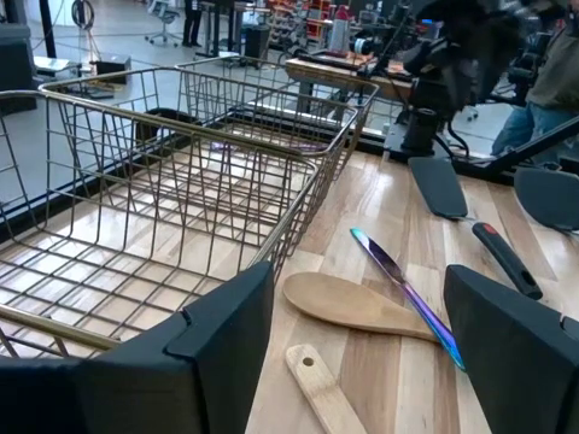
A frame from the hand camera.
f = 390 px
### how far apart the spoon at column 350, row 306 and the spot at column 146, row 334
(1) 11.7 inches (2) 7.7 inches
1

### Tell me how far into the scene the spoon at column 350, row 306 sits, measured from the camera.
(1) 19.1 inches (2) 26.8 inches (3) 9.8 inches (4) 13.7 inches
4

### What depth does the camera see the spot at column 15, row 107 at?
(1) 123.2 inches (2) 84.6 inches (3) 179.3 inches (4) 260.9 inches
1

